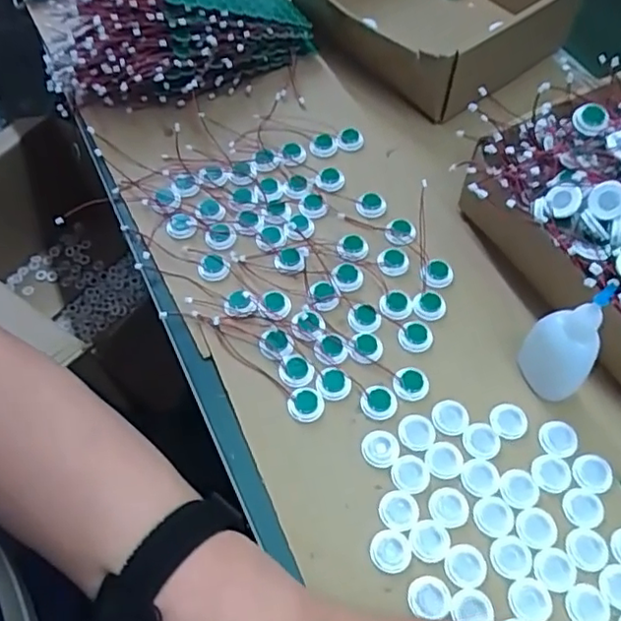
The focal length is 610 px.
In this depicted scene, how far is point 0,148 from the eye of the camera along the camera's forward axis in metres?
1.154

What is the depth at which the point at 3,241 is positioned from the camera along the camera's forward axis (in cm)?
133.3

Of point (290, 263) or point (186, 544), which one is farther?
point (290, 263)

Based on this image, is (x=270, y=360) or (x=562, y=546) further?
(x=270, y=360)

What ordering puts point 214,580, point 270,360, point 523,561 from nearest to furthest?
point 214,580 < point 523,561 < point 270,360

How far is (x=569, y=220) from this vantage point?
391 mm

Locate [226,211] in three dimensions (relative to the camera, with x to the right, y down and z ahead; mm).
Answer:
(-65, -77, 473)

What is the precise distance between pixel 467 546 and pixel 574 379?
0.393ft

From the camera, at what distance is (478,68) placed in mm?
502

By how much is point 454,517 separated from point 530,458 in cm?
6.2

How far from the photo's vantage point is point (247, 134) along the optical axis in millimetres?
502

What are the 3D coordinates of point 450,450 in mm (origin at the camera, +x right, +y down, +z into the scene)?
(87, 87, 384)

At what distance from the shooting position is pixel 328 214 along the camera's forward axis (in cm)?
47.9

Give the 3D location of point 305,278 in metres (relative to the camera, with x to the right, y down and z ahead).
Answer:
(-0.004, -0.023, 0.442)

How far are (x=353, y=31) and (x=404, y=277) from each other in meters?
0.237

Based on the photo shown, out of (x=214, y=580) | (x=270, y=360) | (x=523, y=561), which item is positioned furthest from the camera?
(x=270, y=360)

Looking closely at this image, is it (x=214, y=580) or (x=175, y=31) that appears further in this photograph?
(x=175, y=31)

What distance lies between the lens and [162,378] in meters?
0.995

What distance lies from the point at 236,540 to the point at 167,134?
0.355 meters

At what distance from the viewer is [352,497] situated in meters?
0.370

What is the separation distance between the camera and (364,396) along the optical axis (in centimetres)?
39.9

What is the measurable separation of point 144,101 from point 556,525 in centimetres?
46.0

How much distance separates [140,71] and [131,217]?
0.403 ft
